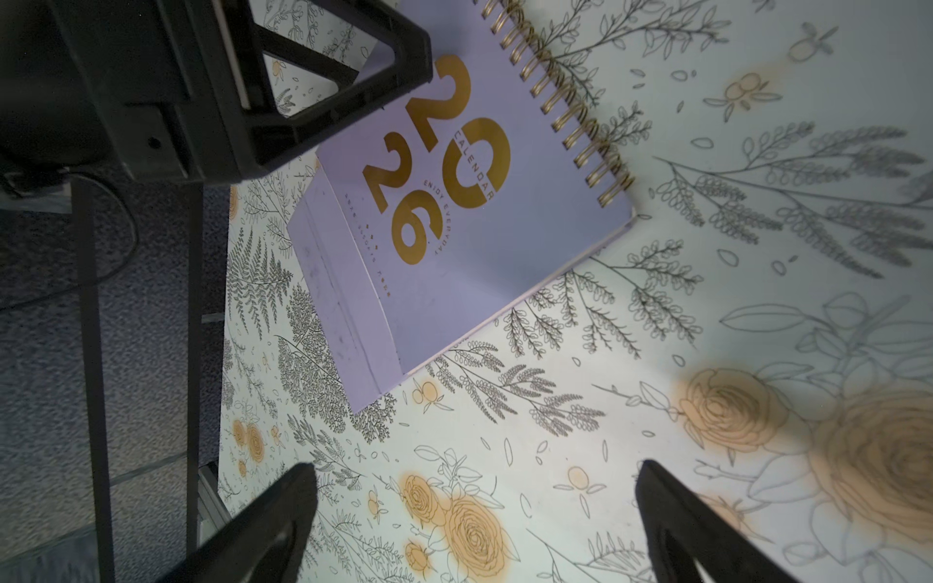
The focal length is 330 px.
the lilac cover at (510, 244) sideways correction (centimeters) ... 1.7 to the right
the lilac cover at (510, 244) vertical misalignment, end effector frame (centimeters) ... 3.9 up
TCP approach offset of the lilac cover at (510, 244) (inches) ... 3.3
